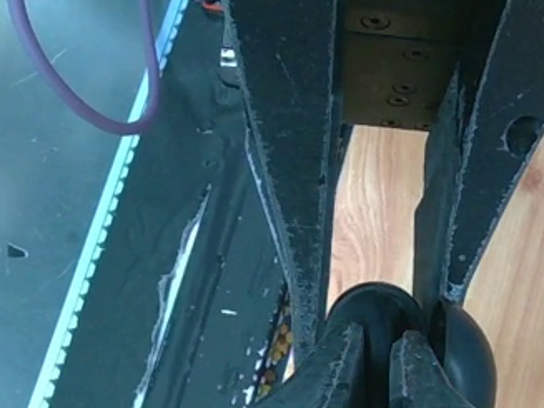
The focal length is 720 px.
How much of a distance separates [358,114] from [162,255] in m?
0.279

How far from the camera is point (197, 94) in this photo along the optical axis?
18.81 inches

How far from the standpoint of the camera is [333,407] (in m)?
0.098

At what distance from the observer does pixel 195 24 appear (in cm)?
49.1

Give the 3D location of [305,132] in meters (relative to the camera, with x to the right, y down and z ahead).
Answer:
(0.007, -0.014, 0.145)

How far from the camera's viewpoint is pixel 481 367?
5.58 inches

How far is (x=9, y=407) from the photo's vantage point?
0.453 metres

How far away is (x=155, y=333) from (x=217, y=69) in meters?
0.171

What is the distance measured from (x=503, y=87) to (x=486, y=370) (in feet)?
0.189

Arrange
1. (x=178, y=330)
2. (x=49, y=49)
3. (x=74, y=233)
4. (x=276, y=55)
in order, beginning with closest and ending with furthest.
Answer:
1. (x=276, y=55)
2. (x=178, y=330)
3. (x=74, y=233)
4. (x=49, y=49)

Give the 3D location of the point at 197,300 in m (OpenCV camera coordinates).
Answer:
(-0.043, 0.059, 0.444)

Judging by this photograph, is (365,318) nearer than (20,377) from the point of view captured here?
Yes

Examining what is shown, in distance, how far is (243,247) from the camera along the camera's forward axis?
44.7 centimetres

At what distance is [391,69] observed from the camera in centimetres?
17.1

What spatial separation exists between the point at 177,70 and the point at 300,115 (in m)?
0.355

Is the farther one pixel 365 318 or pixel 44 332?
pixel 44 332

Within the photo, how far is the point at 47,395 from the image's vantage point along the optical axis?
0.450 metres
